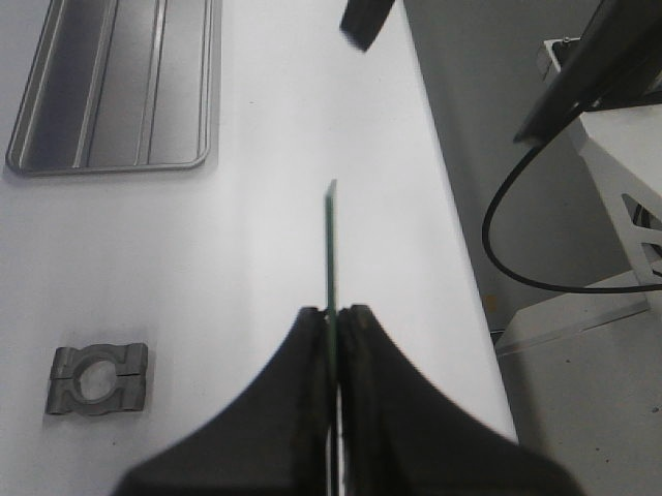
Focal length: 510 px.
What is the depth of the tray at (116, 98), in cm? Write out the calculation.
Actual size ≈ 14.3 cm
Edge pixels: (26, 87), (210, 87)
Size in pixels = 210 - 26 = 184 px
Distance = focal length * actual size / size in pixels = 510 * 14.3 / 184 = 39.6 cm
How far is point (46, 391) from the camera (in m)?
0.303
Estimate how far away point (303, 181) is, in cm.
38.7
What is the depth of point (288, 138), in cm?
40.6
